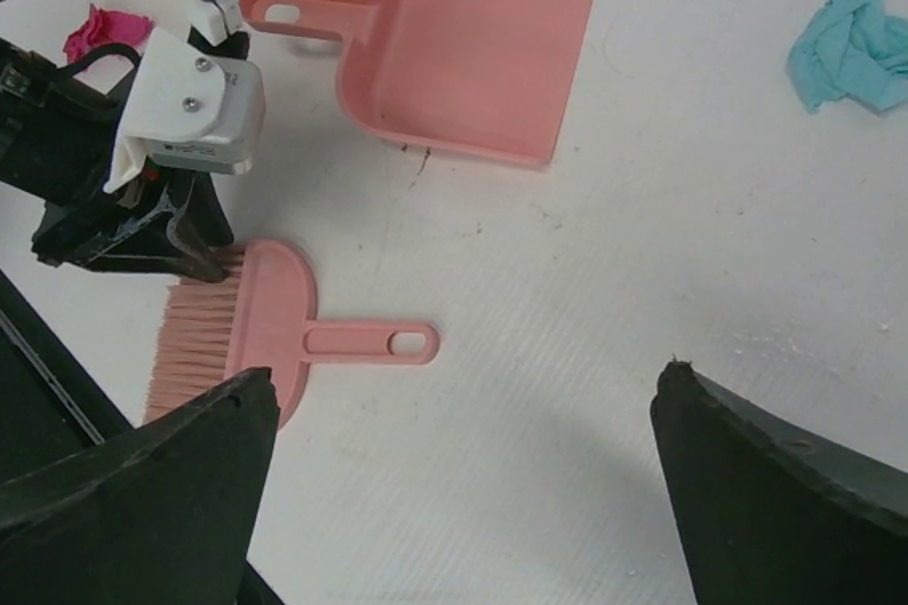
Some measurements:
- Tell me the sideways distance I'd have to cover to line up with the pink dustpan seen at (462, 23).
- left: 0.4 cm
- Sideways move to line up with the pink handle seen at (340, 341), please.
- left: 6.9 cm
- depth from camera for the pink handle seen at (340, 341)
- about 37.6 cm
